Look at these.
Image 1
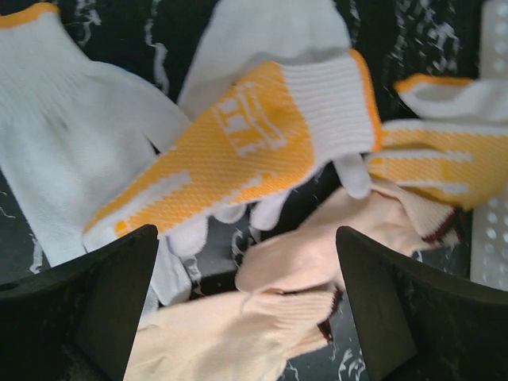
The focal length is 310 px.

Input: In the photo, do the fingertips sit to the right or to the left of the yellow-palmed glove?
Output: Left.
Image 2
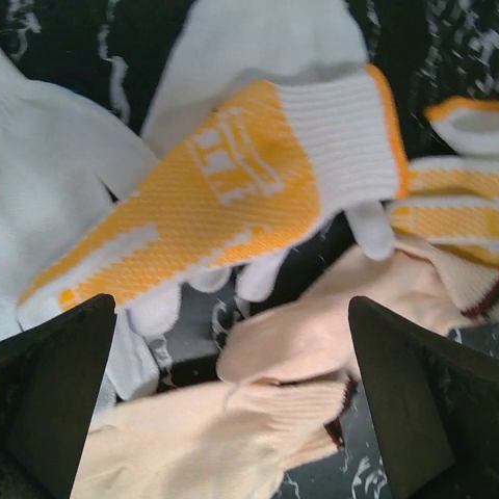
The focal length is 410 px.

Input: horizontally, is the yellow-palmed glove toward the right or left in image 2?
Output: Right.
